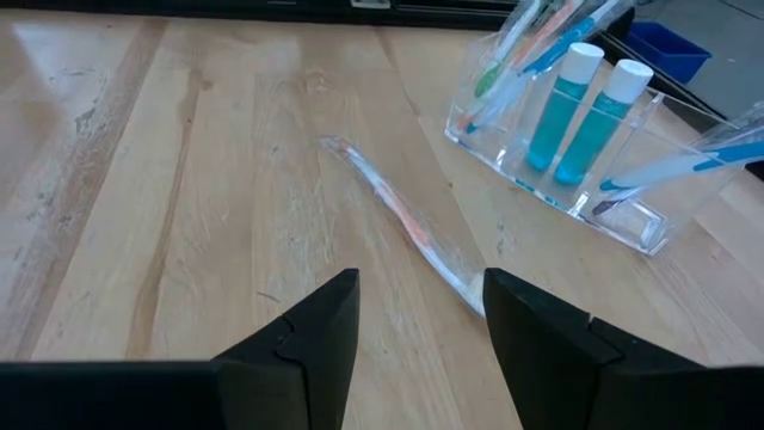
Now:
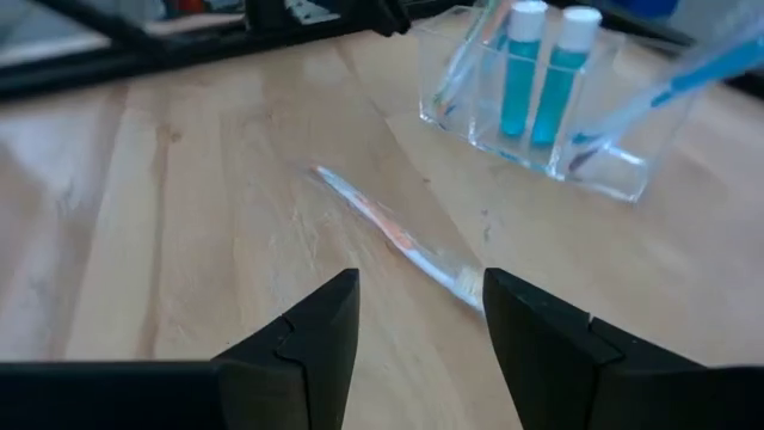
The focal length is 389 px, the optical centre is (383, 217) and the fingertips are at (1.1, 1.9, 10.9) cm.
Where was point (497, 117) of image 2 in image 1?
[525, 146]
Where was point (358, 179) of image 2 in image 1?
[385, 168]
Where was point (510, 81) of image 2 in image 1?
[548, 115]
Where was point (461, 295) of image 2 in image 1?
[470, 301]
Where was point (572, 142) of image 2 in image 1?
[599, 188]
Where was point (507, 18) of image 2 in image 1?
[562, 56]
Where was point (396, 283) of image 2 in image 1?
[407, 275]
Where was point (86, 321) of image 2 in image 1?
[92, 245]
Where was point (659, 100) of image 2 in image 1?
[703, 167]
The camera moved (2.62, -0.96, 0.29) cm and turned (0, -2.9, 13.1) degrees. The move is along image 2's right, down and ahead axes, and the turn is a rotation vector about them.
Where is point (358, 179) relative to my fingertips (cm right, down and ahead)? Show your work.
In image 1: (385, 168)
Lens distortion: small
Without the rotation = (385, 168) rotated by (0, 2.9, -13.1) degrees = (393, 167)
Parallax in x = 393 - 358 = 35 px
Pixels from centre = 393 - 383 = 10 px
Depth = (focal length × move right - pixels from centre × move ahead) / parallax = (389 × 2.62 - 10 × 0.29) / 35 = (1019.18 - 2.9) / 35 = 1016.28 / 35 = 29.0 cm
Right of the camera = (x - centre x) × depth / focal length = (358 - 383) × 29.0 / 389 = -1.9 cm
Down from the camera = (y - centre y) × depth / focal length = (179 - 217) × 29.0 / 389 = -2.8 cm
Offset = (right, down, depth) - fingertips = (-1.9, -2.8, 29.0) - (1.1, 1.9, 10.9) = (-3.0, -4.7, 18.1) cm
Is that point where the fingertips would close? no
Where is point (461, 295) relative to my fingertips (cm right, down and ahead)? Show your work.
In image 1: (470, 301)
Lens distortion: small
Without the rotation = (470, 301) rotated by (0, 2.9, -13.1) degrees = (508, 278)
Parallax in x = 508 - 461 = 47 px
Pixels from centre = 508 - 383 = 125 px
Depth = (focal length × move right - pixels from centre × move ahead) / parallax = (389 × 2.62 - 125 × 0.29) / 47 = (1019.18 - 36.25) / 47 = 982.93 / 47 = 20.9 cm
Right of the camera = (x - centre x) × depth / focal length = (461 - 383) × 20.9 / 389 = 4.2 cm
Down from the camera = (y - centre y) × depth / focal length = (295 - 217) × 20.9 / 389 = 4.2 cm
Offset = (right, down, depth) - fingertips = (4.2, 4.2, 20.9) - (1.1, 1.9, 10.9) = (3.1, 2.3, 10.0) cm
Is that point where the fingertips would close? no
